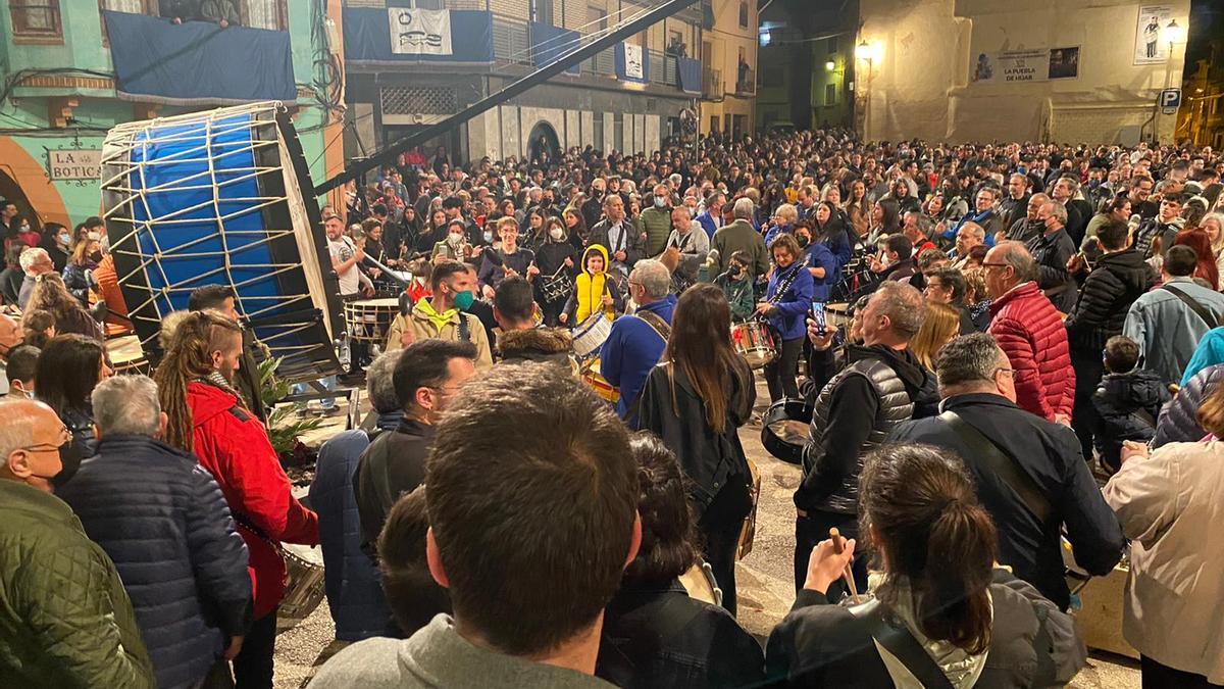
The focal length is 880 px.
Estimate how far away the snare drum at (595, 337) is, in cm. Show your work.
Edges: (608, 313), (576, 356)
Actual span: about 27.1 cm
Span in the image = sqrt((608 - 576)^2 + (356 - 313)^2) = 54 px
Depth = focal length * actual span / span in the image = 880 * 27.1 / 54 = 441.6 cm
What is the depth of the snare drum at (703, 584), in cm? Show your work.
Edges: (692, 565), (719, 606)
Actual span: about 9.9 cm
Span in the image = sqrt((719 - 692)^2 + (606 - 565)^2) = 49 px
Depth = focal length * actual span / span in the image = 880 * 9.9 / 49 = 177.8 cm
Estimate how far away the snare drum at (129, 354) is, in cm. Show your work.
Edges: (104, 341), (148, 372)
Actual span: about 28.8 cm
Span in the image = sqrt((148 - 104)^2 + (372 - 341)^2) = 54 px
Depth = focal length * actual span / span in the image = 880 * 28.8 / 54 = 469.3 cm
